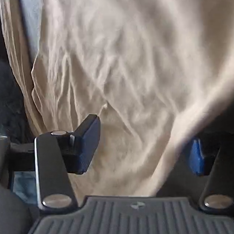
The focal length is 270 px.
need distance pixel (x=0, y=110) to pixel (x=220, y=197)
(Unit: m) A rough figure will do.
0.80 meters.
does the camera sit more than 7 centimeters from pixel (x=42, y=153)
Yes.
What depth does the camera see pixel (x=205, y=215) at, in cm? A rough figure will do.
6 centimeters.
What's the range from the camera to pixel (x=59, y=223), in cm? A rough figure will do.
6 centimeters.
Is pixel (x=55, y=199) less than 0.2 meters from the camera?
Yes.
